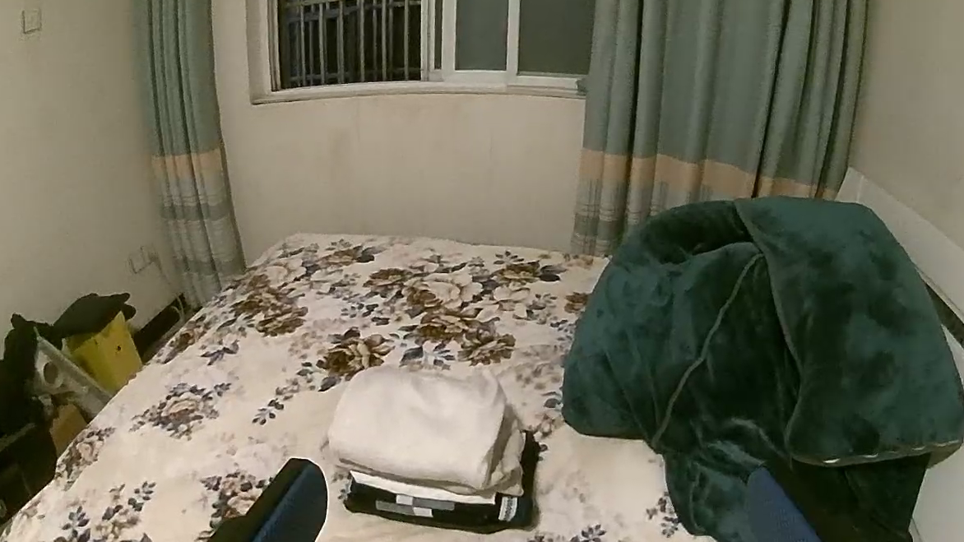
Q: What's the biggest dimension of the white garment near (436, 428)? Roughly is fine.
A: 312 millimetres
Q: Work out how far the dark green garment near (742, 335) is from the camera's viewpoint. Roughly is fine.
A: 948 millimetres
